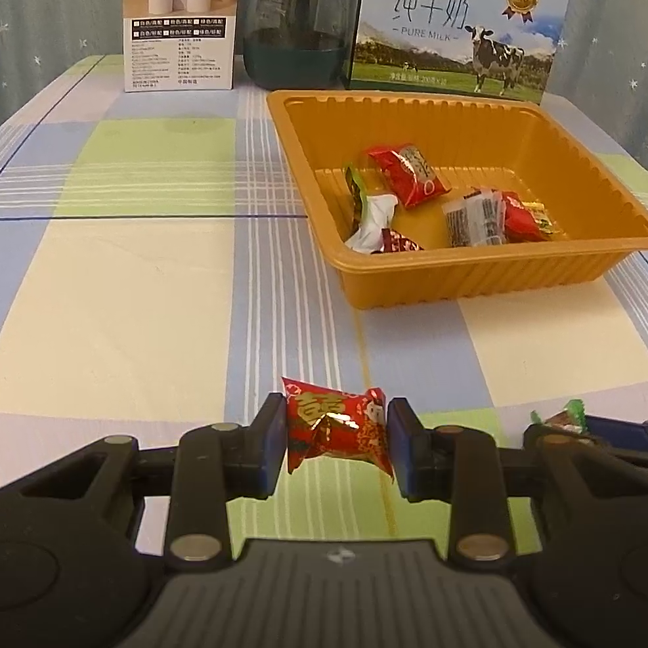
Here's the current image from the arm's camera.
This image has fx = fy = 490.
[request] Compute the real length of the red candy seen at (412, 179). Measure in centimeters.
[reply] roughly 5.3cm
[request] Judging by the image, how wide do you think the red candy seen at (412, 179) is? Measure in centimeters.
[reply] roughly 3.6cm
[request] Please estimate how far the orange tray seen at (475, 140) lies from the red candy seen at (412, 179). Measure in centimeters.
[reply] roughly 10.6cm
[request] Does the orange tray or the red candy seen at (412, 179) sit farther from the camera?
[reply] the orange tray
